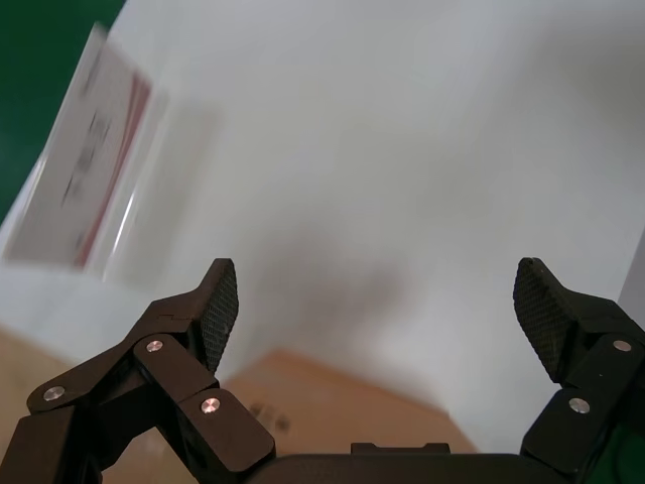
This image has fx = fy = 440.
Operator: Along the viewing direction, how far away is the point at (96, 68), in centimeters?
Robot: around 35.6 cm
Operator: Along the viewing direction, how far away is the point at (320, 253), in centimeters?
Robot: around 43.8 cm
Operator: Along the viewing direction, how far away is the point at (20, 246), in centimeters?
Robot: around 33.6 cm
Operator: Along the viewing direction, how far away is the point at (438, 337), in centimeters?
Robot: around 44.0 cm
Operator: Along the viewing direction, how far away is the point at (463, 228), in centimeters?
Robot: around 45.0 cm
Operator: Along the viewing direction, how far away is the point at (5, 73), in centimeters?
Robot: around 43.2 cm
